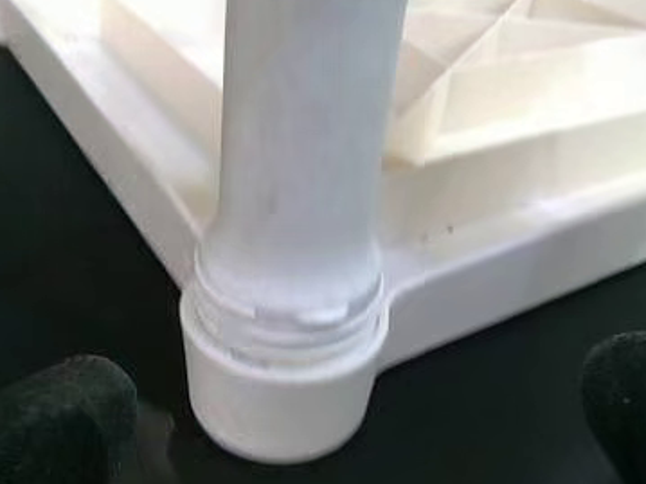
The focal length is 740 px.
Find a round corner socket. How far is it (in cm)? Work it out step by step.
Position in the image: (270, 414)
Edge pixels: (188, 372), (370, 392)
Size in pixels = sqrt((370 - 188)^2 + (392 - 372)^2) = 183 px
Real size: about 4.6 cm
Distance = focal length * real size / size in pixels = 740 * 4.6 / 183 = 18.6 cm
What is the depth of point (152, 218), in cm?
23.7
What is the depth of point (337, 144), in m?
0.14
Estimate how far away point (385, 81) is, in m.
0.14
